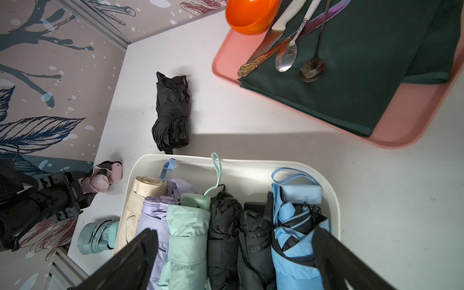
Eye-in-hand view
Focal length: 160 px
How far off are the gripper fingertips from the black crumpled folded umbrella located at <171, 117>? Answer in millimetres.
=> roughly 310 millimetres
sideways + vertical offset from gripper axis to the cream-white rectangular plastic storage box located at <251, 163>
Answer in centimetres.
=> Move the gripper 2.5 centimetres right and 4.1 centimetres down.
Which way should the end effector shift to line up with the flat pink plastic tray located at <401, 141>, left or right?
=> Easy: right.
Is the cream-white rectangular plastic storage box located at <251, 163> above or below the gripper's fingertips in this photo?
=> In the photo, the cream-white rectangular plastic storage box located at <251, 163> is above the gripper's fingertips.
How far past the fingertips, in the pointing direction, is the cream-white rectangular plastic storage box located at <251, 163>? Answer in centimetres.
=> About 13.6 centimetres.
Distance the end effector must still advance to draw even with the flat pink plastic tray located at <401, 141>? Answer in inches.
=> Estimated 5.2 inches.
